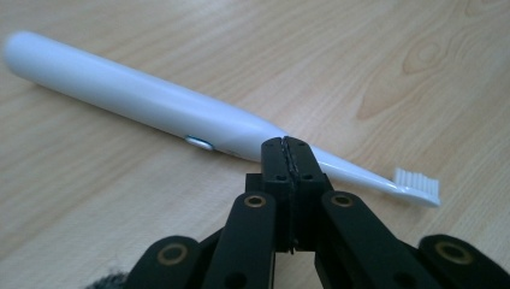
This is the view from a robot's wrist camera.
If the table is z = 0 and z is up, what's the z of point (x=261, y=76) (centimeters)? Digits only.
0.0
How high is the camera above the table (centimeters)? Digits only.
13.4
